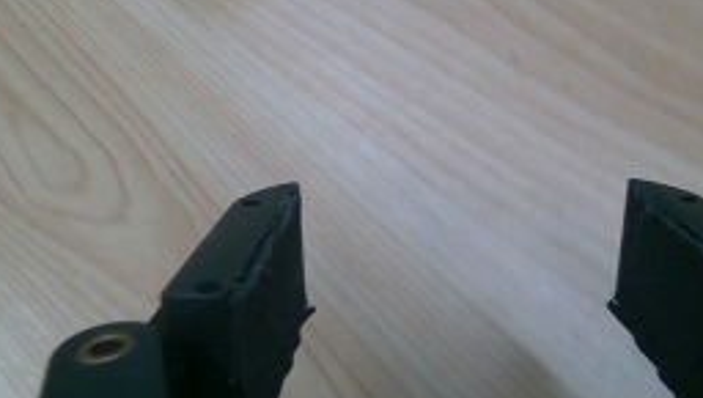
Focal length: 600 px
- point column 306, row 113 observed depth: 6.2in.
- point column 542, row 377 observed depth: 4.9in.
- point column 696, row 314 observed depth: 2.9in.
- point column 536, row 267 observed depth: 5.3in.
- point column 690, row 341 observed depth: 2.9in.
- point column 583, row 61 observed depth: 6.4in.
